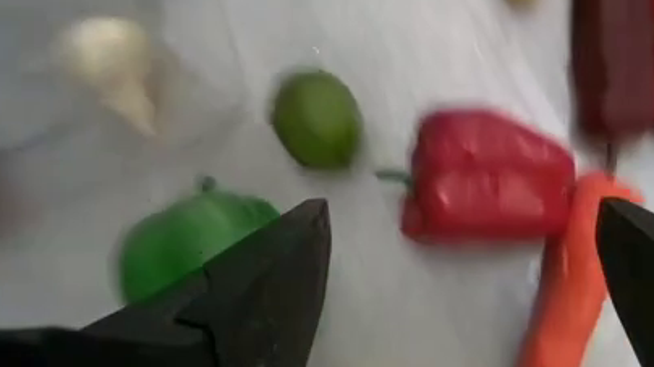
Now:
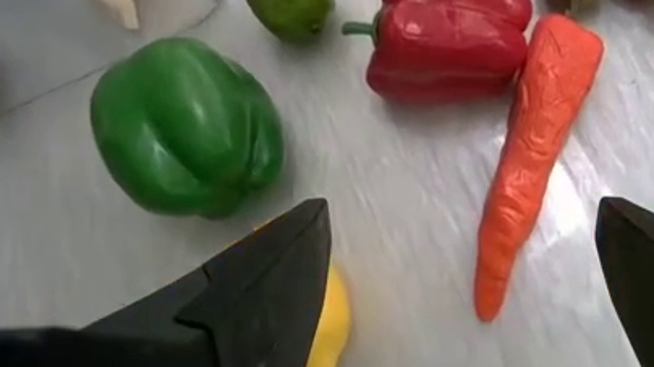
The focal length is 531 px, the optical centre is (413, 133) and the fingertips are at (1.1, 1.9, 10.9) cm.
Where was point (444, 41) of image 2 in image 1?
[485, 214]
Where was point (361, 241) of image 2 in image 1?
out of view
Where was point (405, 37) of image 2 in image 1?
[446, 211]
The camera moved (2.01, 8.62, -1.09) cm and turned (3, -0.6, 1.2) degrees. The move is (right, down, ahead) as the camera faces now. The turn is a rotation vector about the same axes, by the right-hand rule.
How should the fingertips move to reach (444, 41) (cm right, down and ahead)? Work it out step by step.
Same point in image 1: (485, 214)
Lens distortion: small
With the camera's turn undone = (485, 214) rotated by (-3, 0.6, -1.2) degrees = (493, 241)
Disparity in y = 241 - 41 = 200 px
Pixels from centre = 241 - 133 = 108 px
Depth = (focal length · move down - pixels from centre · move ahead) / disparity = (531 · 8.62 - 108 · (-1.09)) / 200 = (4577.22 - (-117.72)) / 200 = 4694.94 / 200 = 23.5 cm
Right of the camera = (x - centre x) · depth / focal length = (444 - 413) · 23.5 / 531 = 1.4 cm
Down from the camera = (y - centre y) · depth / focal length = (41 - 133) · 23.5 / 531 = -4.1 cm
Offset = (right, down, depth) - fingertips = (1.4, -4.1, 23.5) - (1.1, 1.9, 10.9) = (0.3, -6.0, 12.6) cm
Between the fingers? no
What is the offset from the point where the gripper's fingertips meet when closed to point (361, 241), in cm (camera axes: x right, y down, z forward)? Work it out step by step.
Same point in image 1: out of view, so can't triangulate
Depth ≈ 27.0 cm
Right of the camera = (x - centre x) · depth / focal length = (361 - 413) · 27.0 / 531 = -2.6 cm
Down from the camera = (y - centre y) · depth / focal length = (241 - 133) · 27.0 / 531 = 5.5 cm
Offset = (right, down, depth) - fingertips = (-2.6, 5.5, 27.0) - (1.1, 1.9, 10.9) = (-3.7, 3.6, 16.1) cm
Between the fingers? no
